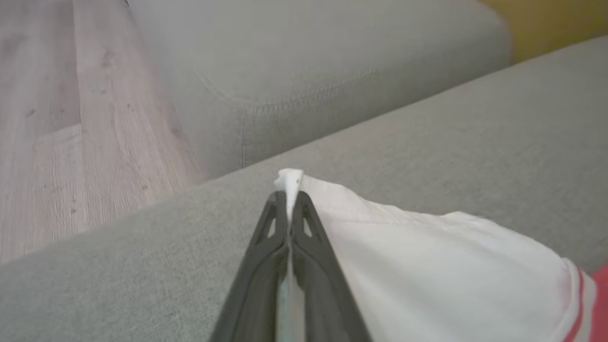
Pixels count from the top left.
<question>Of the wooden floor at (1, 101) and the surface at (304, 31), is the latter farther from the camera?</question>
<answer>no</answer>
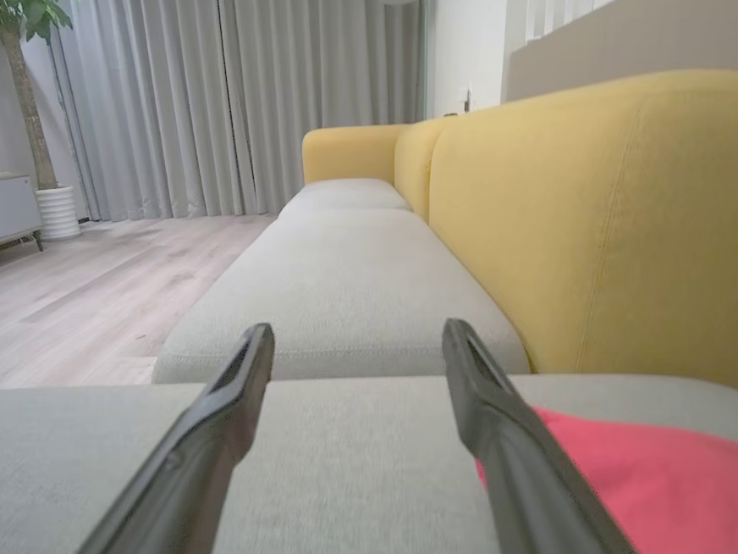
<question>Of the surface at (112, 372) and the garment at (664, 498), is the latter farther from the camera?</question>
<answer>no</answer>
